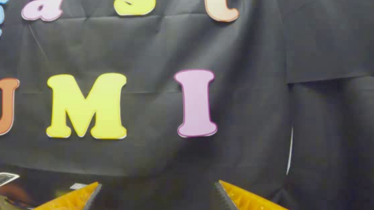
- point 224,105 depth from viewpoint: 34.4 in.
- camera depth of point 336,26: 24.0 in.
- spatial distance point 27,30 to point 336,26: 52.7 in.
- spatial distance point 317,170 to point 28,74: 52.3 in.
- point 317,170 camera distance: 28.6 in.
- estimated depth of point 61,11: 30.8 in.
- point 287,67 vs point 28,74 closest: Point 28,74.
